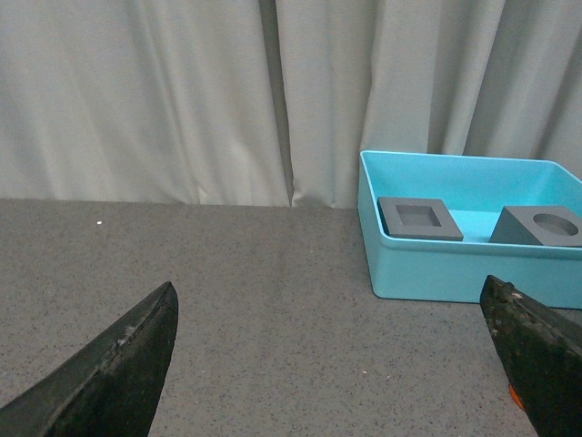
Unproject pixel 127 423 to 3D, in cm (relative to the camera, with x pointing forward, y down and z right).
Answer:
(7.4, 4.1, -3.4)

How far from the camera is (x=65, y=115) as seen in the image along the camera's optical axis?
561mm

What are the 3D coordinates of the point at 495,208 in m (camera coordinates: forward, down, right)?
(0.640, -0.029, 0.363)

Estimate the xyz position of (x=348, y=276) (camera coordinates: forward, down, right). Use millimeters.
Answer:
(498, 71, 80)

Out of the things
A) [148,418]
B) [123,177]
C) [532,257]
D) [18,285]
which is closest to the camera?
[148,418]

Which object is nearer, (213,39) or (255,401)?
(255,401)

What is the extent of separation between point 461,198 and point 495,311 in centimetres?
59.6

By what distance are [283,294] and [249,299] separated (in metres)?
0.043

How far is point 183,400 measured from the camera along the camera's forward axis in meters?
0.348

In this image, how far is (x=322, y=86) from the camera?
1.705 ft

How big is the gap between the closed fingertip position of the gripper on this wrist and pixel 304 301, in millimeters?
364

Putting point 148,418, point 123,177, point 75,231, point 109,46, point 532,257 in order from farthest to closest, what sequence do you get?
1. point 123,177
2. point 75,231
3. point 109,46
4. point 532,257
5. point 148,418

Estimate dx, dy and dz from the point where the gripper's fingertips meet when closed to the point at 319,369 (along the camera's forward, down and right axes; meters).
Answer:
(0.277, 0.133, 0.020)

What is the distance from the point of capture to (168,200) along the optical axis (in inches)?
25.14

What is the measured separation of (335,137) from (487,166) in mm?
261

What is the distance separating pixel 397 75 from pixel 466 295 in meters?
0.318

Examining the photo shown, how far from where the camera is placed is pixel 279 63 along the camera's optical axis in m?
0.532

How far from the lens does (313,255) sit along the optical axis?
1.751 ft

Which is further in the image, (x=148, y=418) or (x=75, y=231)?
(x=75, y=231)

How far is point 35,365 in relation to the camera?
1.228 feet

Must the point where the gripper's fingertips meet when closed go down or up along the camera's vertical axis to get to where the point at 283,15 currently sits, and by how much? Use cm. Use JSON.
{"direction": "up", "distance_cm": 28.9}

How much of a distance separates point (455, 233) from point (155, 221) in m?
0.449

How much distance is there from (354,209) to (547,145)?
351 millimetres

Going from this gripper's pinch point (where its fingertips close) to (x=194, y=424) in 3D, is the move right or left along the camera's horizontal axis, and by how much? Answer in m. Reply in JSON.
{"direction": "left", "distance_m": 0.098}

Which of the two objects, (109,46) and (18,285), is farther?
(109,46)

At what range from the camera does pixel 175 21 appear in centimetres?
48.7

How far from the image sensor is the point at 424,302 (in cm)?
46.0
